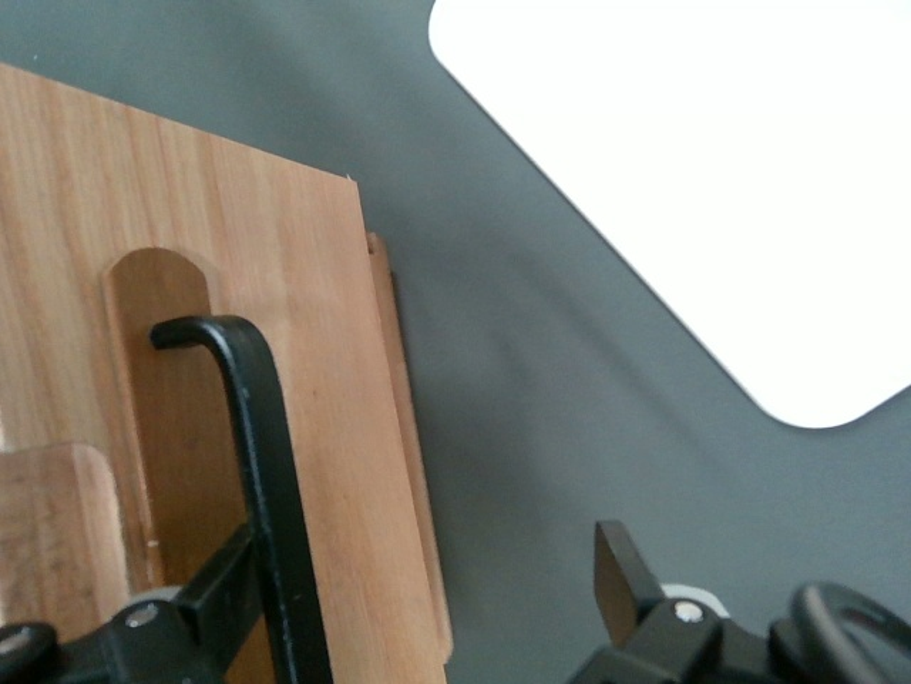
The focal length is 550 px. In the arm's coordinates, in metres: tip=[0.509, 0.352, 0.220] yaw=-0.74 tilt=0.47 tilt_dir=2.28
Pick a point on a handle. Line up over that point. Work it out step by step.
Handle: pixel (264, 472)
Going straight down, the gripper lands at: (611, 396)
Gap right in the image ≈ -0.018 m
Gap up in the image ≈ 0.027 m (measured in the arm's xy plane; from this camera angle, the point appears below the landing spot)
Image right, in the arm's axes = (cos(yaw), sin(yaw)) = (cos(-0.74), sin(-0.74)) = (0.738, -0.674)
Image up, in the arm's axes = (-sin(yaw), cos(yaw)) = (0.674, 0.738)
Move = gap right × image right + gap up × image up = -0.018 × (0.738, -0.674) + 0.027 × (0.674, 0.738) = (0.005, 0.032) m
Target = tip + move = (0.509, 0.352) + (0.005, 0.032) = (0.514, 0.384) m
Distance to move = √(0.005² + 0.032²) = 0.032 m
Lined up before the move (within 0.02 m)? 0.032 ≥ 0.02, so no
